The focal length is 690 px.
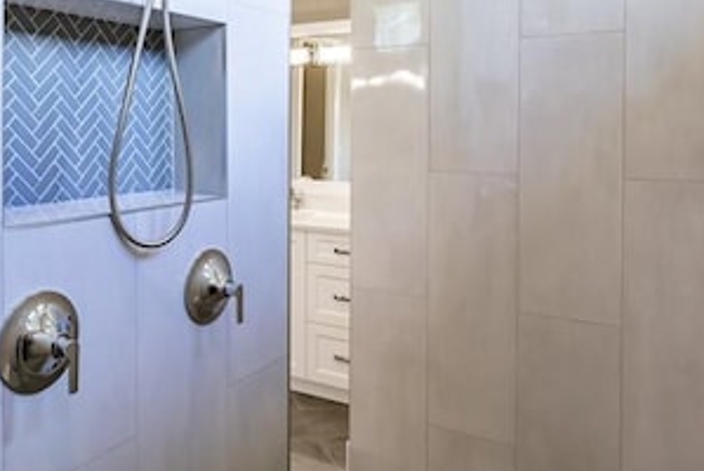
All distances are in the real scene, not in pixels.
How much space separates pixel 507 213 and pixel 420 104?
1.35ft

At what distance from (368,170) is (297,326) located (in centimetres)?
121

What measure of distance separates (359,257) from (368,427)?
0.56 m

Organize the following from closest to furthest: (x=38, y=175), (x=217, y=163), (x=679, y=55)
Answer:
1. (x=38, y=175)
2. (x=217, y=163)
3. (x=679, y=55)

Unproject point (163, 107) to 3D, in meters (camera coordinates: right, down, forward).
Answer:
(-0.40, -0.27, 1.42)

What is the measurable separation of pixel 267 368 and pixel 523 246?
847mm

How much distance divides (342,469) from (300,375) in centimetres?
67

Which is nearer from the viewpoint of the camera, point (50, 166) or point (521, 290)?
point (50, 166)

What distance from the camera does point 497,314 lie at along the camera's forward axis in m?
2.13

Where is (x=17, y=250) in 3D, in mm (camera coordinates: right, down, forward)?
(-500, 23, 988)

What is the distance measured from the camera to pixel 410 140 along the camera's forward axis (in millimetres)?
2172

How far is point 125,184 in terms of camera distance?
135 cm

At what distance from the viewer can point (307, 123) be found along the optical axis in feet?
11.7

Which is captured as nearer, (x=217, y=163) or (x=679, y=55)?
(x=217, y=163)

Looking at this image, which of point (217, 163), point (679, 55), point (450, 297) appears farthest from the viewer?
point (450, 297)

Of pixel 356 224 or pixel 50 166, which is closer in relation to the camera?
pixel 50 166

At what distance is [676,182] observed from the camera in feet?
6.16

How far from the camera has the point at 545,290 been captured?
6.75ft

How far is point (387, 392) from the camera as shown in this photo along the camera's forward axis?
92.6 inches

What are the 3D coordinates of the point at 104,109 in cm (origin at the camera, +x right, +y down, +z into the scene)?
(-49, -25, 130)

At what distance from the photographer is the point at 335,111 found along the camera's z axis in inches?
137

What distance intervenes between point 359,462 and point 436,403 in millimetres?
375

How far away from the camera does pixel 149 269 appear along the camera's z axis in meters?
1.25
